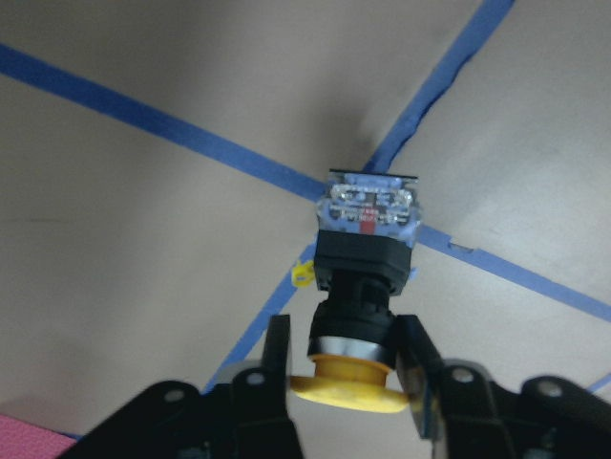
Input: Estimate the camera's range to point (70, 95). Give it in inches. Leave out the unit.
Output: 5.8
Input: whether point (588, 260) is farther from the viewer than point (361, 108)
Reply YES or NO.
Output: YES.
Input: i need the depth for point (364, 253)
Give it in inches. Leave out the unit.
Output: 5.7
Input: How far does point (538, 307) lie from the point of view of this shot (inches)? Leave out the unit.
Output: 9.5
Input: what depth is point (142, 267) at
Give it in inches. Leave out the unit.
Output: 7.8
